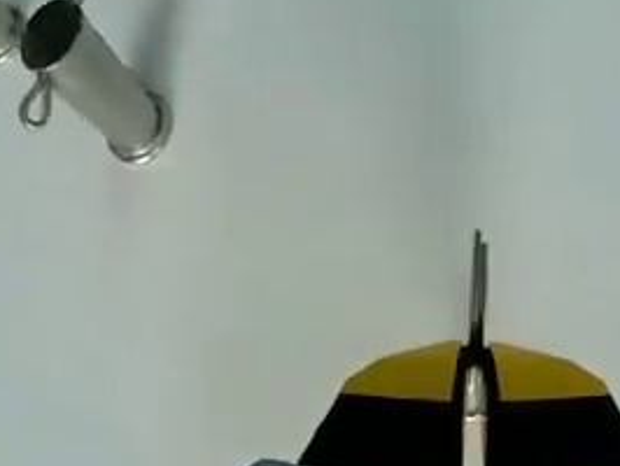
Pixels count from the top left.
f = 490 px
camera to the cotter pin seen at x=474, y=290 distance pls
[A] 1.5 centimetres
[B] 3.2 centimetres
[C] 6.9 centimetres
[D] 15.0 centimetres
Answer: D
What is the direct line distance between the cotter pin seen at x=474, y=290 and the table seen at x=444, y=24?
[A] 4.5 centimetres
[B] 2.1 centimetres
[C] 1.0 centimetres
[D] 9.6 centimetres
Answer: D
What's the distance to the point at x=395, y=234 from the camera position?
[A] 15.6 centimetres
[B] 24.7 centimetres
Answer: A
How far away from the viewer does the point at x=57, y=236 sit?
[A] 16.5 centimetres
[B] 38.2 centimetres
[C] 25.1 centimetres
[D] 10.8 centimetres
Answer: A
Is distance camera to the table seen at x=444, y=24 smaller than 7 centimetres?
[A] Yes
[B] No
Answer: B
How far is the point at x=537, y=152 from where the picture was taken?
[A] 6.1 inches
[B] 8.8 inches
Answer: A
